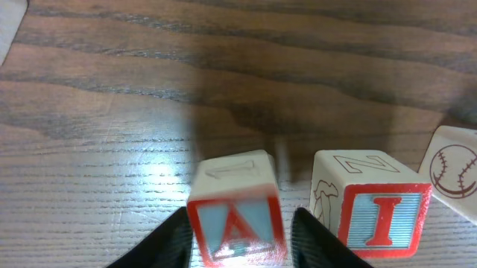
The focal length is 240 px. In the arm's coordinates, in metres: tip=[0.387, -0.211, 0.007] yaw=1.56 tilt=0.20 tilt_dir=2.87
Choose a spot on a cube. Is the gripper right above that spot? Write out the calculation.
Cube: at (448, 168)
Where the gripper would land: (237, 219)
Error right in the picture ≈ 0.082 m
Error up in the picture ≈ 0.021 m
Picture right, in the arm's axes = (cos(yaw), sin(yaw)) = (cos(1.56), sin(1.56)) = (0.011, 1.000)
Picture up, in the arm's axes = (-sin(yaw), cos(yaw)) = (-1.000, 0.011)
Move = error right * picture right + error up * picture up = 0.082 * (0.011, 1.000) + 0.021 * (-1.000, 0.011) = (-0.020, 0.082) m
Goal = tip + move = (0.387, -0.211) + (-0.020, 0.082) = (0.367, -0.129) m
Distance to move = sqrt((-0.020)^2 + 0.082^2) = 0.084 m
Lined up (within 0.02 m)? 0.084 >= 0.02, so no
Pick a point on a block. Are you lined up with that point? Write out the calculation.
Block: at (234, 199)
Where the gripper would land: (237, 219)
Error right in the picture ≈ -0.002 m
Error up in the picture ≈ 0.019 m
Picture right, in the arm's axes = (cos(yaw), sin(yaw)) = (cos(1.56), sin(1.56)) = (0.011, 1.000)
Picture up, in the arm's axes = (-sin(yaw), cos(yaw)) = (-1.000, 0.011)
Move = error right * picture right + error up * picture up = -0.002 * (0.011, 1.000) + 0.019 * (-1.000, 0.011) = (-0.019, -0.002) m
Goal = tip + move = (0.387, -0.211) + (-0.019, -0.002) = (0.368, -0.213) m
Distance to move = sqrt((-0.019)^2 + (-0.002)^2) = 0.019 m
Lined up (within 0.02 m)? 0.019 < 0.02, so yes
